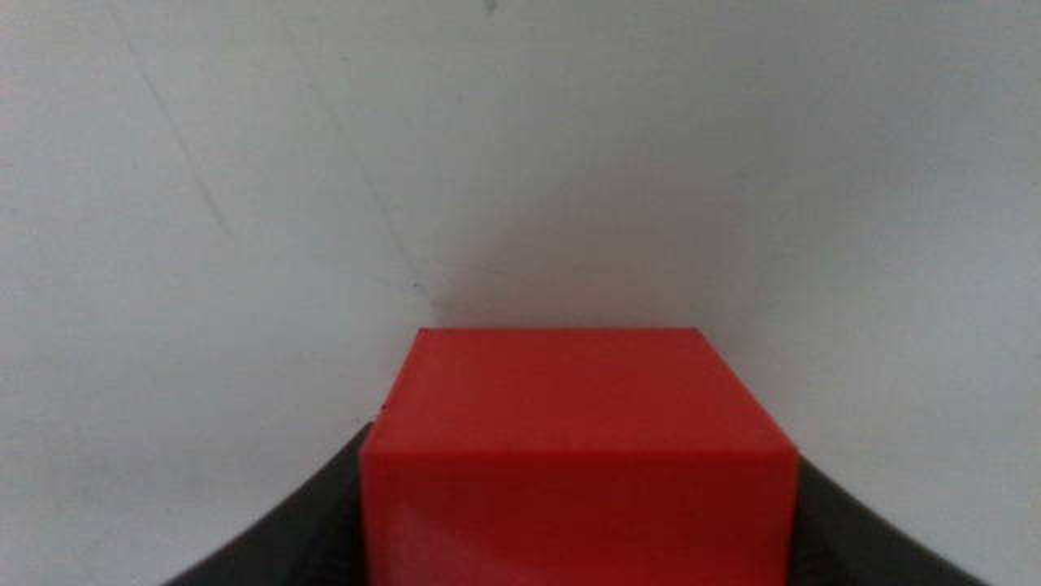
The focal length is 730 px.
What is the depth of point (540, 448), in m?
0.086
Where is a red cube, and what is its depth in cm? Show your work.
Pixel: (579, 461)
Endpoints: (361, 457), (797, 457)
Size in pixels = 797 − 361 = 436 px
Real size ≈ 5.2 cm
Depth = focal length × real size ÷ size in pixels = 730 × 5.2 ÷ 436 = 8.7 cm
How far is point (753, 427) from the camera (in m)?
0.093
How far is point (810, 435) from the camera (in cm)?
14.9
